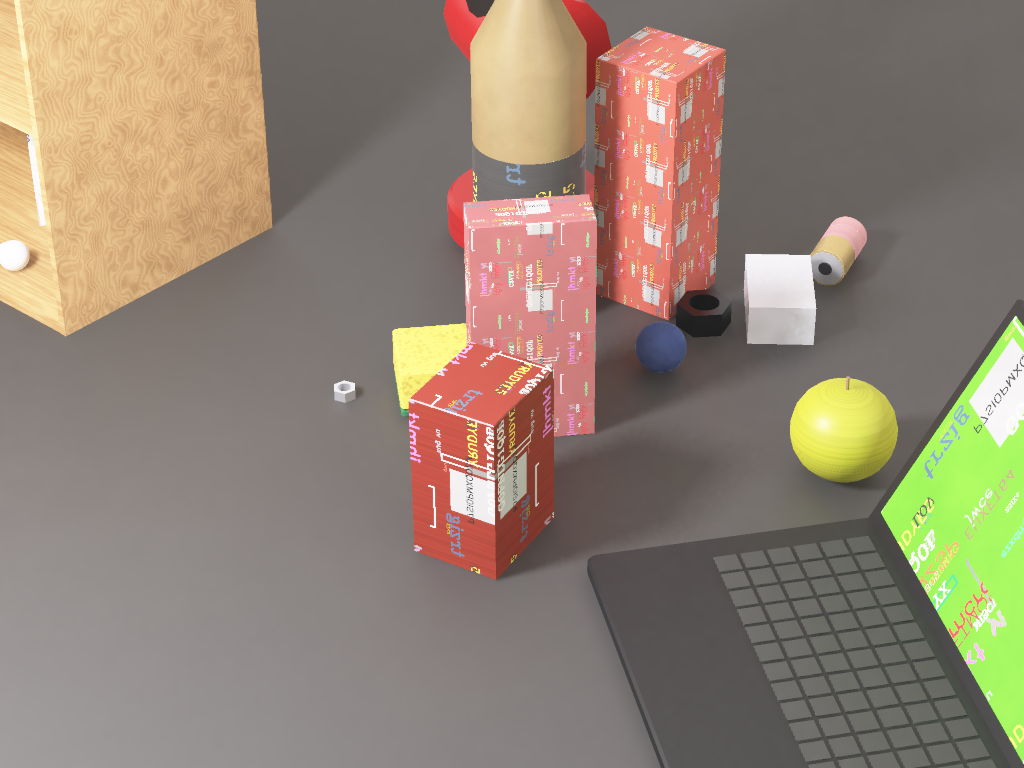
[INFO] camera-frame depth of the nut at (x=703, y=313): 6.0 ft
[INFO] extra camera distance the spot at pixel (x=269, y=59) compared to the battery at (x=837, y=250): 1.2 ft
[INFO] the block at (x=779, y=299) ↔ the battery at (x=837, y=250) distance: 0.3 ft
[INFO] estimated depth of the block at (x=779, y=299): 5.9 ft
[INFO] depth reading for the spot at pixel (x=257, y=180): 6.4 ft
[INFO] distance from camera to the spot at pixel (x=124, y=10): 5.8 ft
